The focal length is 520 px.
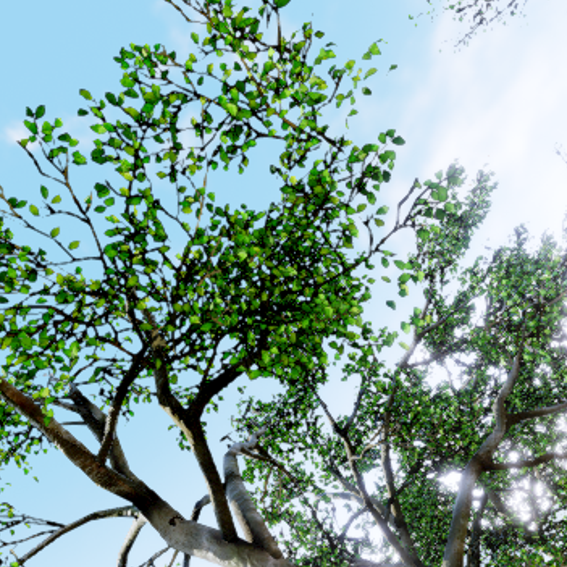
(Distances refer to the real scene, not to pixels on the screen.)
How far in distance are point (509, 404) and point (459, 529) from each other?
571 inches

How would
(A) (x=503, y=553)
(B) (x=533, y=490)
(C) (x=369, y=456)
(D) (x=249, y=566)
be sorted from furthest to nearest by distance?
(C) (x=369, y=456), (B) (x=533, y=490), (A) (x=503, y=553), (D) (x=249, y=566)

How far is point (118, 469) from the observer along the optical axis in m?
6.90

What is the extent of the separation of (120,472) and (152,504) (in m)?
0.73

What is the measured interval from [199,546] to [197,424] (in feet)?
4.59

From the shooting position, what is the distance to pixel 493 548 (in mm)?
14121

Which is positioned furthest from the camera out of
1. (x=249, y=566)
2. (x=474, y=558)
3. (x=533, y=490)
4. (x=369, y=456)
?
(x=369, y=456)

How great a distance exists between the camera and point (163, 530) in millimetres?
6206

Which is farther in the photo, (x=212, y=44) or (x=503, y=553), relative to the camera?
(x=503, y=553)

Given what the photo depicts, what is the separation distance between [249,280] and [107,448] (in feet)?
9.74

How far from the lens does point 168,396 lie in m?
5.85

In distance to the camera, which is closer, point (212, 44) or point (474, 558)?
point (212, 44)

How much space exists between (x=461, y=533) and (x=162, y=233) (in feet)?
15.5

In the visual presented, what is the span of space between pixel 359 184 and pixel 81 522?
702 cm

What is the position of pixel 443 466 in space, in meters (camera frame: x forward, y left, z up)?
(14.98, -4.71, -5.42)

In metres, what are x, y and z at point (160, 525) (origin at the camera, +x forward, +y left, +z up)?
(6.25, 1.53, -3.00)

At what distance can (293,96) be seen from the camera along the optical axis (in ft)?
22.3

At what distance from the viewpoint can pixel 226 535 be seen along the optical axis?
562 centimetres

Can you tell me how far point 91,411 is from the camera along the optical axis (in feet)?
25.1

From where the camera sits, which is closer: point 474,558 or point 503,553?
point 503,553

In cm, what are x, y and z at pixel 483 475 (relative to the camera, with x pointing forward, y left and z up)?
(1531, -605, -584)

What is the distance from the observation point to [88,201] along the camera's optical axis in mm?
5317

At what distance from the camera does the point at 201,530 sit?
5980 millimetres
